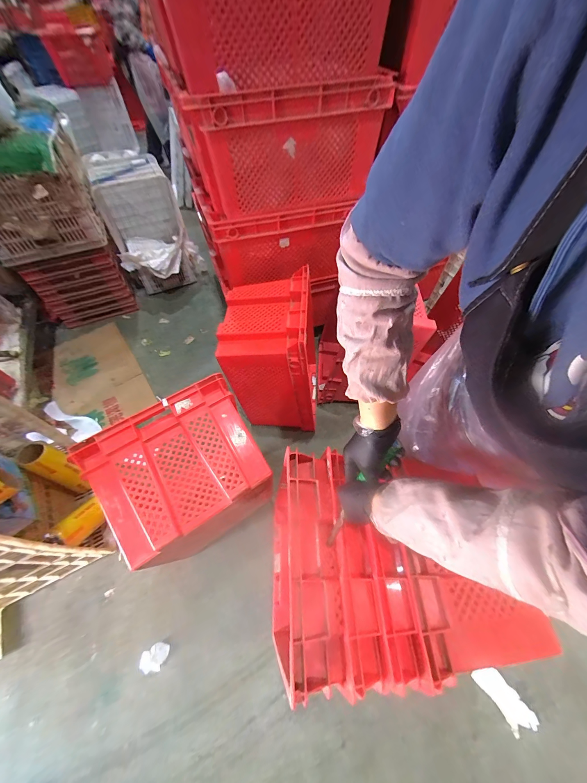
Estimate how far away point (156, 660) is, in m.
0.91
